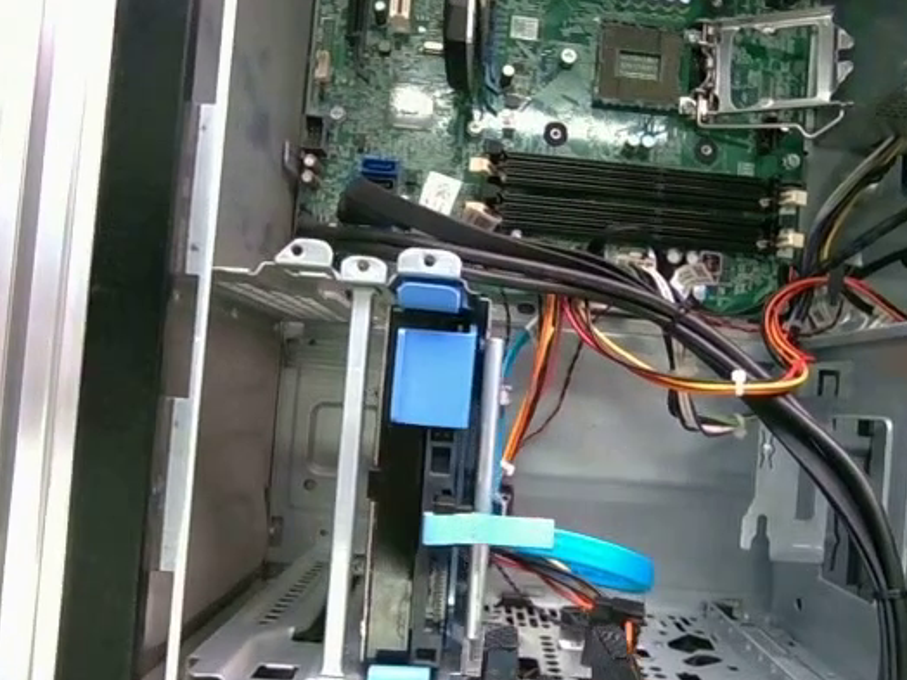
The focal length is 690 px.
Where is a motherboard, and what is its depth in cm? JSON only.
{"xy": [513, 96], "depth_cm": 33.3}
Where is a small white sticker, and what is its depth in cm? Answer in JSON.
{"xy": [440, 191], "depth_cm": 26.2}
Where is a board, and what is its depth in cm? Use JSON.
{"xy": [383, 99], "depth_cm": 33.0}
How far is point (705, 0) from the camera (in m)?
0.339
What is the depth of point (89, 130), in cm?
34.1
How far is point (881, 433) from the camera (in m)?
0.266
